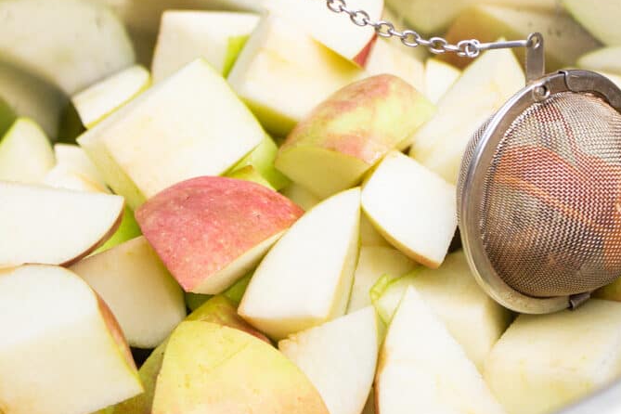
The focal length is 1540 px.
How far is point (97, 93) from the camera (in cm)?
40.1
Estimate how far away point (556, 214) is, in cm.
33.8
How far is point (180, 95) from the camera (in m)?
0.37
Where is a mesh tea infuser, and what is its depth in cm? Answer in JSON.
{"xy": [529, 166], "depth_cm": 34.3}
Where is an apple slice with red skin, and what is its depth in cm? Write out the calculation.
Position in the image: (213, 228)
Edges: (147, 239), (303, 211)
Span in the image = √((303 − 147)² + (239 − 211)²) = 158 px
True span ≈ 3.4 cm
Distance = focal length × true span ÷ span in the image = 1540 × 3.4 ÷ 158 = 33.1 cm
